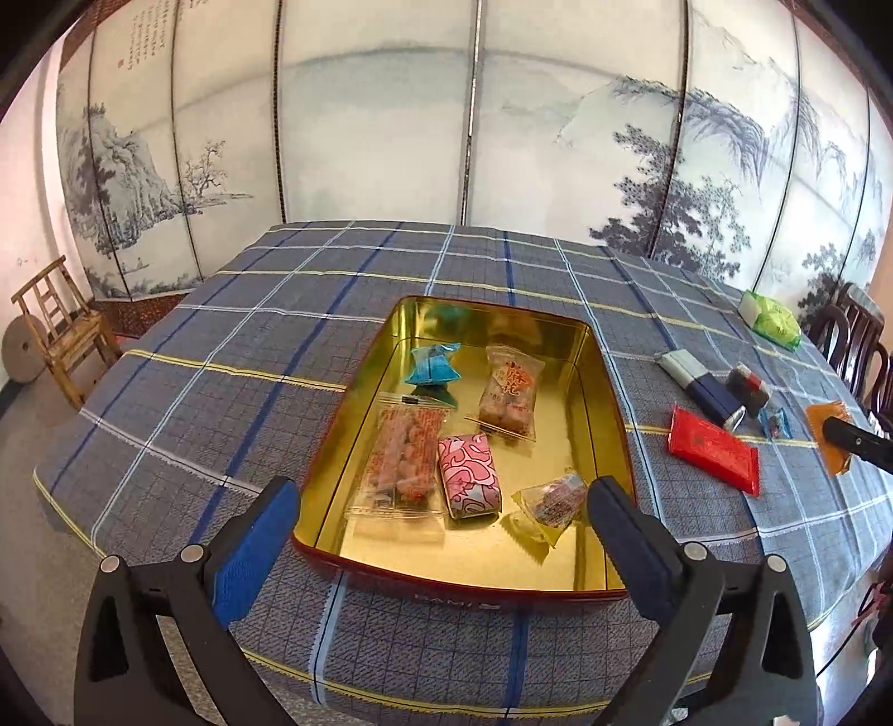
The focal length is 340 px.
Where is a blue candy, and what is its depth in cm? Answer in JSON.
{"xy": [434, 362], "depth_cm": 27.5}
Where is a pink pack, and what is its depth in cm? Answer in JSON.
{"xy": [467, 475], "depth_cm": 19.5}
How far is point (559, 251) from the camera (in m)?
0.585
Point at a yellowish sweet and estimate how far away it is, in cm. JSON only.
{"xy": [550, 503], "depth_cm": 19.1}
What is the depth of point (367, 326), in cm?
35.4
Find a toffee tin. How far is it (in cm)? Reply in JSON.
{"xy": [609, 401], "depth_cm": 22.6}
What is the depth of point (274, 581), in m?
0.158
